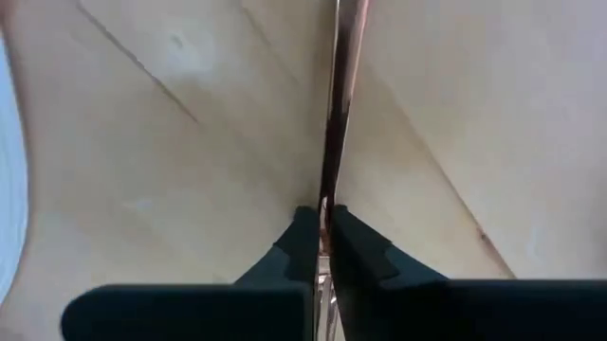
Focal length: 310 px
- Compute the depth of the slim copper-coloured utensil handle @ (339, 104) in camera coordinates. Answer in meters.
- about 0.097 meters
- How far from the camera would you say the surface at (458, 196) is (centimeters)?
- about 11.2 centimeters
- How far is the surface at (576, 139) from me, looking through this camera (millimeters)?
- about 105 millimeters
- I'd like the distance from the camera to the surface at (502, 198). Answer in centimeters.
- about 11.3 centimeters
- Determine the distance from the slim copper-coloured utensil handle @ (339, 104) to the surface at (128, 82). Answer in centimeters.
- about 6.3 centimeters
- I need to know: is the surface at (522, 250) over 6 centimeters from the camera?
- yes
